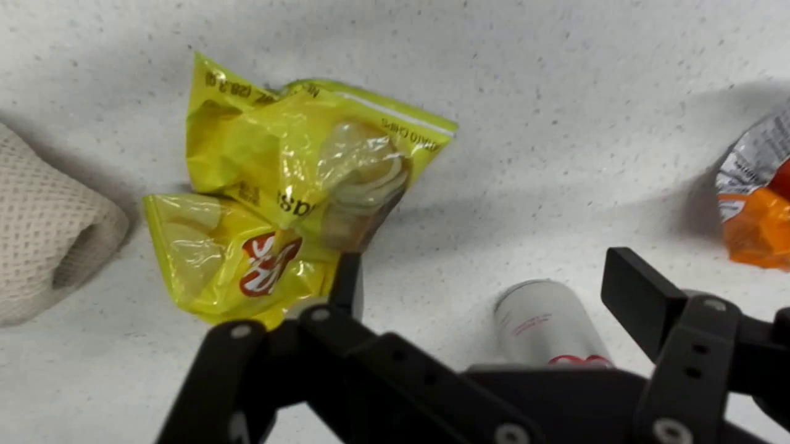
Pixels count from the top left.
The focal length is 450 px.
wondering how long the yellow bag near (313, 150) is
Reply in plain English.
At full length, the yellow bag near (313, 150) measures close to 11.0 centimetres.

width of the yellow bag near (313, 150)? Reply in plain English.
Edge to edge, the yellow bag near (313, 150) spans 7.2 centimetres.

